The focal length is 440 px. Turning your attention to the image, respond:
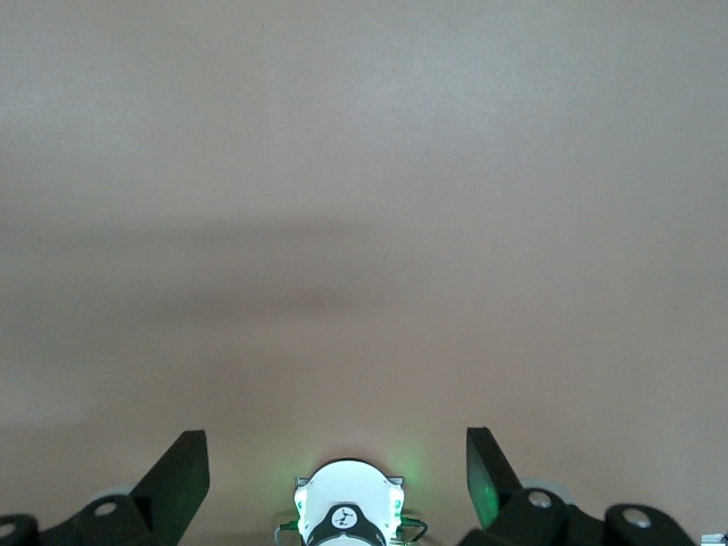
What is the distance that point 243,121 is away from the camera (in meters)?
0.60

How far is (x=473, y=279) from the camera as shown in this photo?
0.66 metres

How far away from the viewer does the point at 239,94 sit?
588mm

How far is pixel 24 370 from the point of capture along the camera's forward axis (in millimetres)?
714

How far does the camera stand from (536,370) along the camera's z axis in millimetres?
705

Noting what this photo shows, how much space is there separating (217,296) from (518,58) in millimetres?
540

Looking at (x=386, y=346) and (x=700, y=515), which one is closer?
(x=386, y=346)

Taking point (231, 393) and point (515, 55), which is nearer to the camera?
point (515, 55)

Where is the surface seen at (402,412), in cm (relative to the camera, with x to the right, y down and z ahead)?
(5.9, 22.9, 73.2)

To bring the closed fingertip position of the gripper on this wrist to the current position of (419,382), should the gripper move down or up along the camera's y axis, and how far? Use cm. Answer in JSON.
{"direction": "down", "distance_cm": 11.5}

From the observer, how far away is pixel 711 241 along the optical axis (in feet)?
2.09

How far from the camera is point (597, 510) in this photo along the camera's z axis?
789 millimetres

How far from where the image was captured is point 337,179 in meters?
0.62

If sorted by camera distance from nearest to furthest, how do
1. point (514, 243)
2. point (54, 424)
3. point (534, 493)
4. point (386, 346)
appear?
point (534, 493)
point (514, 243)
point (386, 346)
point (54, 424)

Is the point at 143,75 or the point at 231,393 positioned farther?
the point at 231,393

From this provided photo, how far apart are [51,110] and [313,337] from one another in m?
0.48

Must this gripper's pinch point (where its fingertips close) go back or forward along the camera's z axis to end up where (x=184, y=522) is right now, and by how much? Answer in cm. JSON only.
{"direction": "back", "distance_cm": 3.3}

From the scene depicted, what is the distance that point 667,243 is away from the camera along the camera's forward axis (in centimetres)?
64.0

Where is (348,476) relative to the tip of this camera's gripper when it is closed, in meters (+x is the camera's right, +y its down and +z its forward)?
(-0.019, 0.267, 0.547)

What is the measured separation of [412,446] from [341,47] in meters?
0.63

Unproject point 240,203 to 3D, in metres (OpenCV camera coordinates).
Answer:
(-0.181, -0.103, 0.631)

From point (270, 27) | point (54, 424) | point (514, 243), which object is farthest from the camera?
point (54, 424)

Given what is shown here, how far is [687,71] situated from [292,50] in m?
0.52

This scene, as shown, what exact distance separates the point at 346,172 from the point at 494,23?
0.27 meters

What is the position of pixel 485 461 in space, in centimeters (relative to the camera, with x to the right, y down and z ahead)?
(3.3, 5.3, 12.4)

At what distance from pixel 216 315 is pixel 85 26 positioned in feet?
1.39

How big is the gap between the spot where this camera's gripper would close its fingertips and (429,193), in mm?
503
